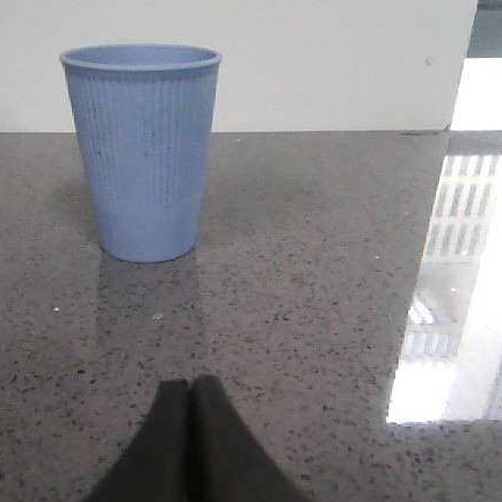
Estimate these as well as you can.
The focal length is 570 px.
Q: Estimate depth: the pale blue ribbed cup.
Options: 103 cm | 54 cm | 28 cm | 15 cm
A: 28 cm
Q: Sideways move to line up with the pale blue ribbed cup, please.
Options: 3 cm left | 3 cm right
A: 3 cm left
